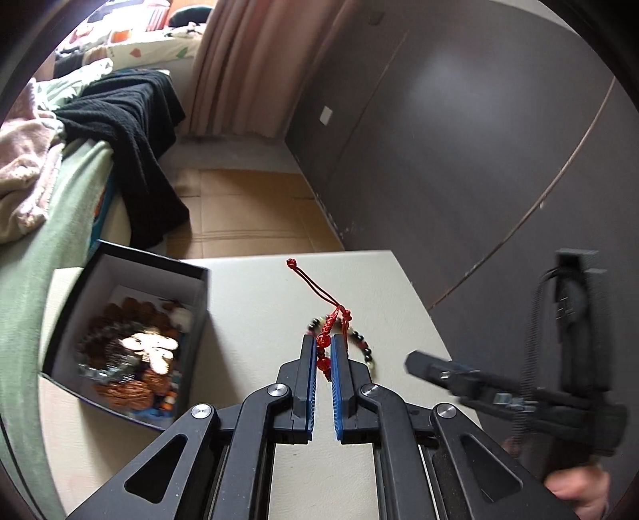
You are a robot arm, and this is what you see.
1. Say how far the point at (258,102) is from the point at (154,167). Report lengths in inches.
approximately 37.7 in
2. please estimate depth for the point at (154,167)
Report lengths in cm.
approximately 53.2 cm
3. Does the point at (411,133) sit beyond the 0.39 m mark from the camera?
yes
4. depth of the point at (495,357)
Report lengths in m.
approximately 0.468 m
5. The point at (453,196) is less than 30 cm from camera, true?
no
